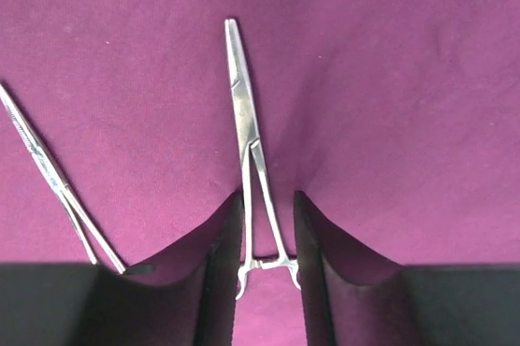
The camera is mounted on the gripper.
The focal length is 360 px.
sensor-to-thin metal instrument at column 246, row 118 distance: 12 cm.
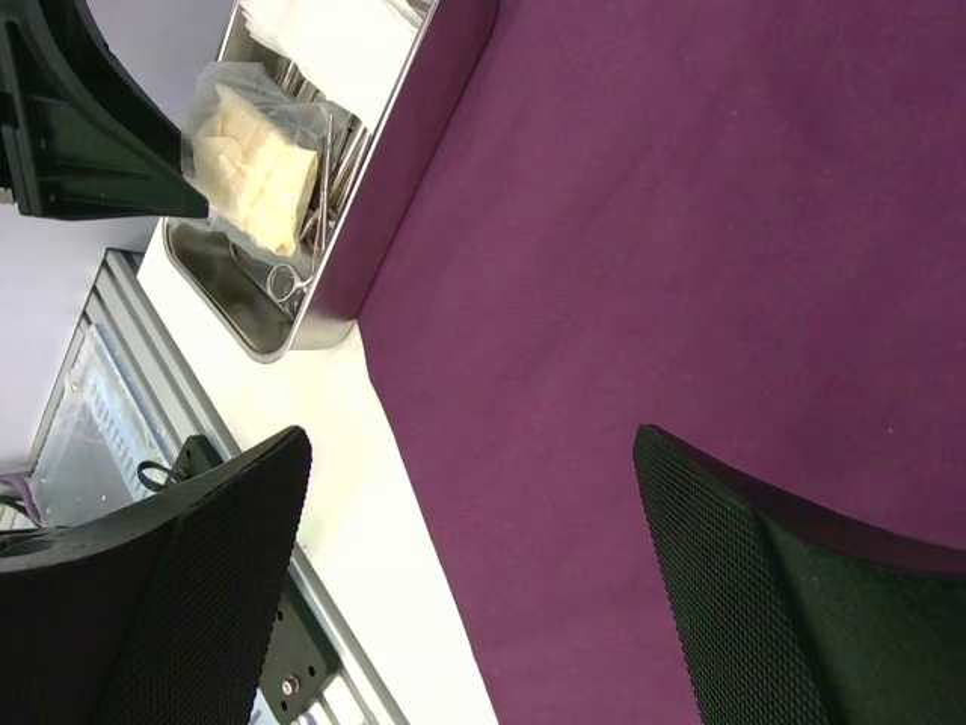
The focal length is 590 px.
sensor-to-metal tray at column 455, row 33 distance: 27 cm.
